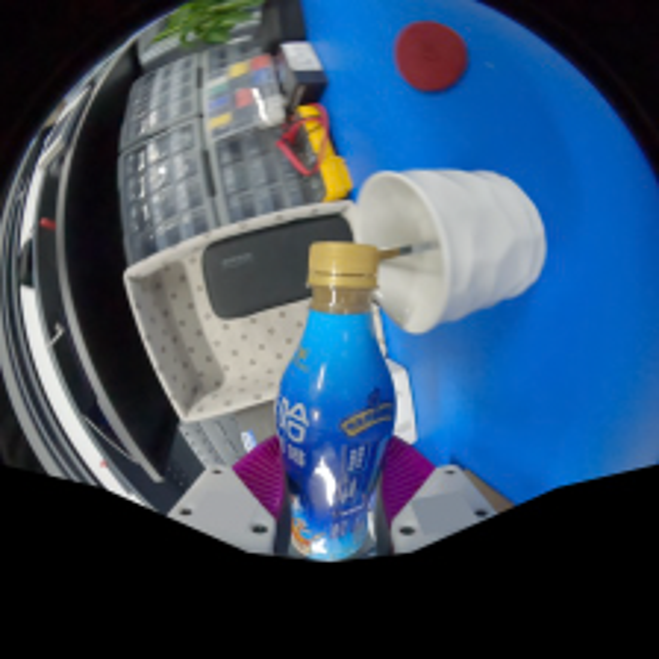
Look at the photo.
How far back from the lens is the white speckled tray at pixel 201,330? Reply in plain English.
From the lens, the white speckled tray at pixel 201,330 is about 38.8 cm away.
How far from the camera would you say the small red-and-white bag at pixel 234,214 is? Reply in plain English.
I'd need a view that shows the small red-and-white bag, and this one doesn't.
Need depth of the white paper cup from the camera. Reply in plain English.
Measured from the camera, the white paper cup is 8.6 cm away.
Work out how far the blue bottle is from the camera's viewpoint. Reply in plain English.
The camera sees the blue bottle at a depth of 8.5 cm.
